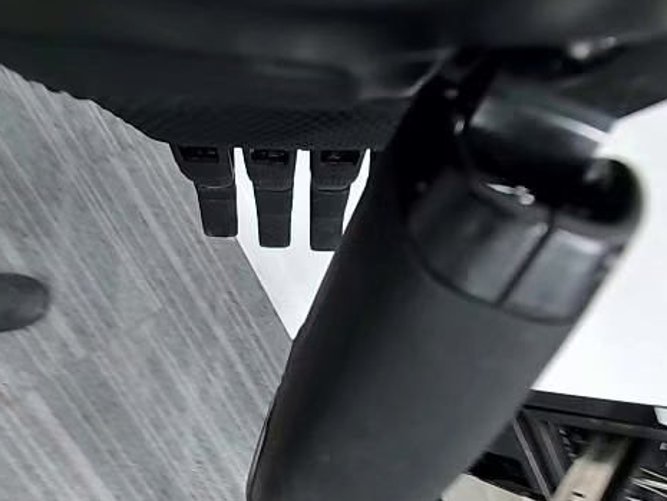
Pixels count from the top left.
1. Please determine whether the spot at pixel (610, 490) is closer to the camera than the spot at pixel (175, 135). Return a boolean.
false
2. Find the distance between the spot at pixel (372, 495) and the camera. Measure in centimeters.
5.9
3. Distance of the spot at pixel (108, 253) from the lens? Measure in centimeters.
53.3
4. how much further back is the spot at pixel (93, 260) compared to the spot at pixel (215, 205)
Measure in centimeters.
35.9
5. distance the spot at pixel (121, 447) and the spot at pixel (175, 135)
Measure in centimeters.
56.0
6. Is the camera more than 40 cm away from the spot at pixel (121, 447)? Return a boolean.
true
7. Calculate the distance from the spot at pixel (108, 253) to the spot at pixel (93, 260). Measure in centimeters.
1.9
